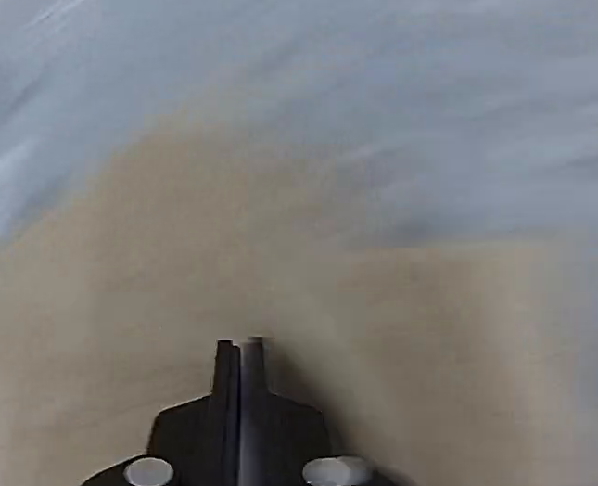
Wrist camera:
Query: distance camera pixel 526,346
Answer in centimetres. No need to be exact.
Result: 13 centimetres
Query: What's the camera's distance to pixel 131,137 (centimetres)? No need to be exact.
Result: 21 centimetres
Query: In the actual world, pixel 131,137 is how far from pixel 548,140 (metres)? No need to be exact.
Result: 0.15 metres
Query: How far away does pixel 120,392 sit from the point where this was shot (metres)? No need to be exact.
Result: 0.16 metres
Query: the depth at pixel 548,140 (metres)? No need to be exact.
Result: 0.15 metres
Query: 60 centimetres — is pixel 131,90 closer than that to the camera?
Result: yes
